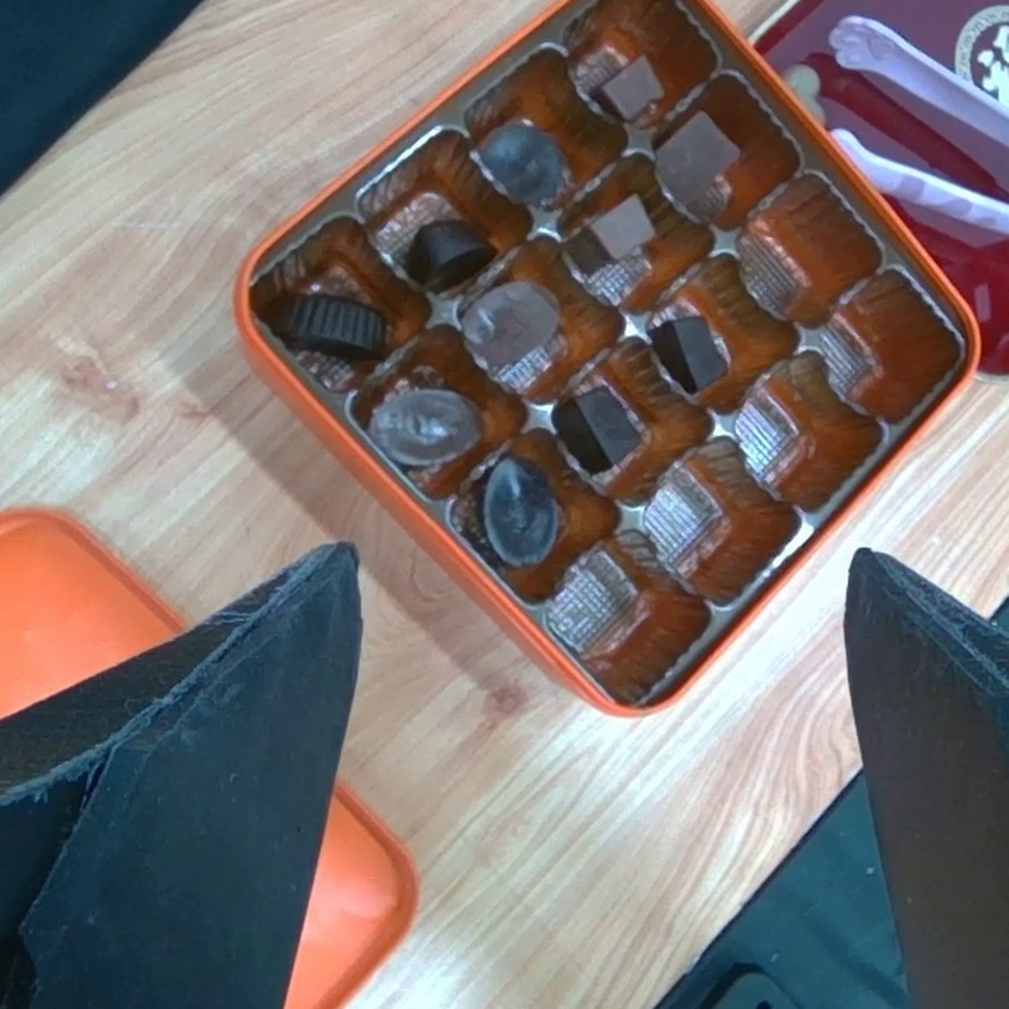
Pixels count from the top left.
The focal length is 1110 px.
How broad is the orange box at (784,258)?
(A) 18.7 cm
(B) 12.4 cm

(A) 18.7 cm

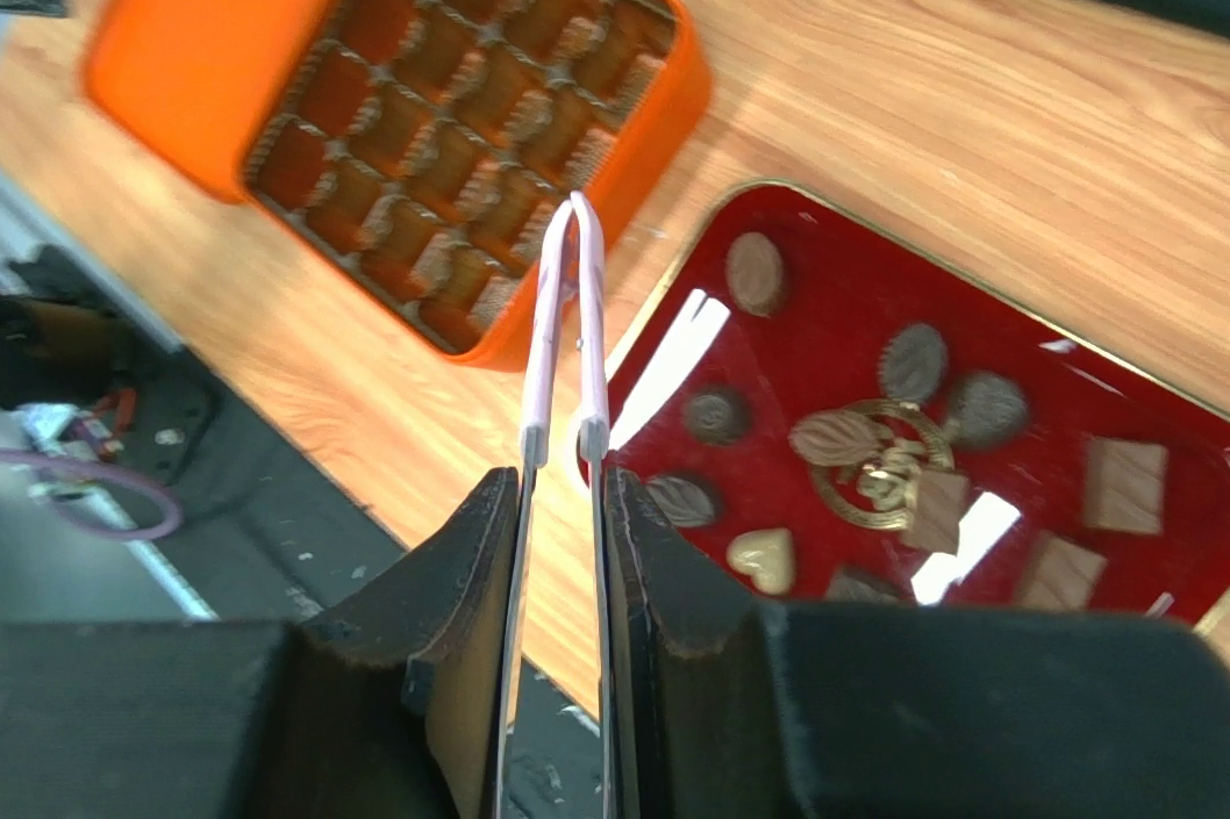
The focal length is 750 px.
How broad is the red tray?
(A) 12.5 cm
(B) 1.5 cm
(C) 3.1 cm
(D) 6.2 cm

(A) 12.5 cm

